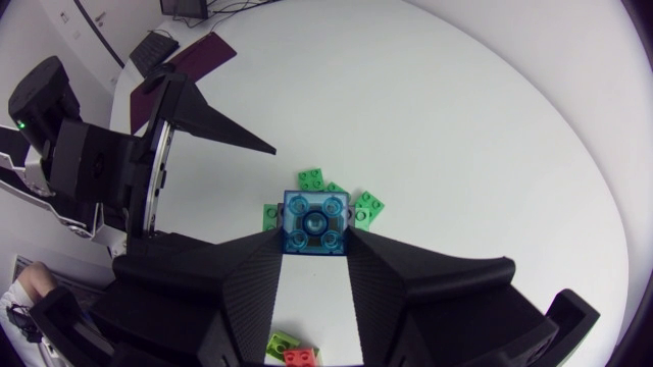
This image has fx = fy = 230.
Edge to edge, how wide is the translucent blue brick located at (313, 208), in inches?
1.2

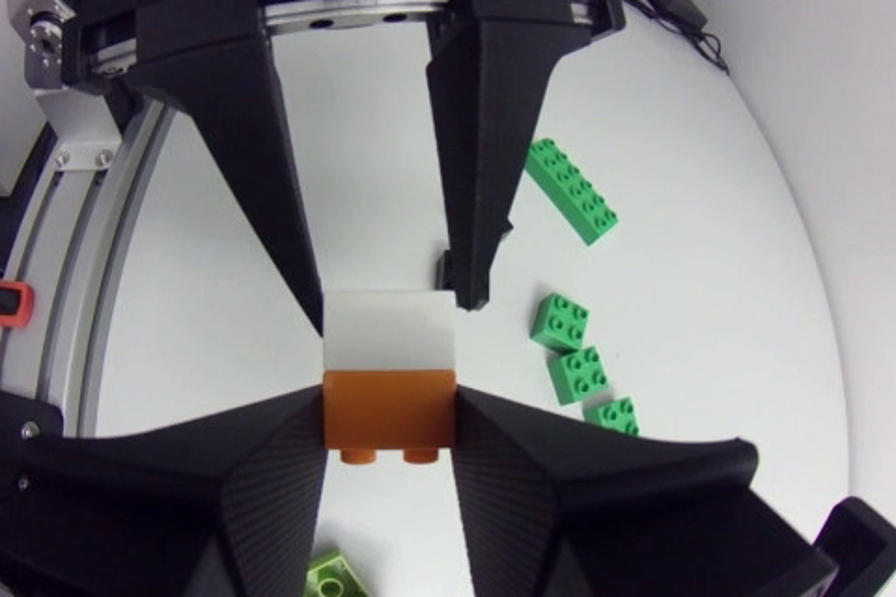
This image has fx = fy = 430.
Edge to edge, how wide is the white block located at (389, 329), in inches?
0.7

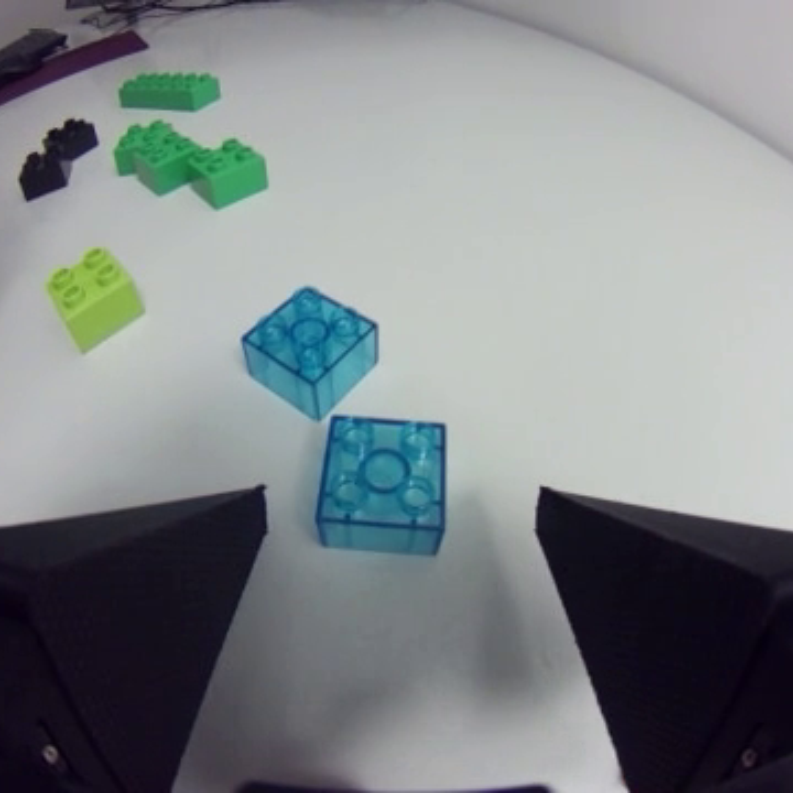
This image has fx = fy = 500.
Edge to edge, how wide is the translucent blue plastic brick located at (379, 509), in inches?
1.2

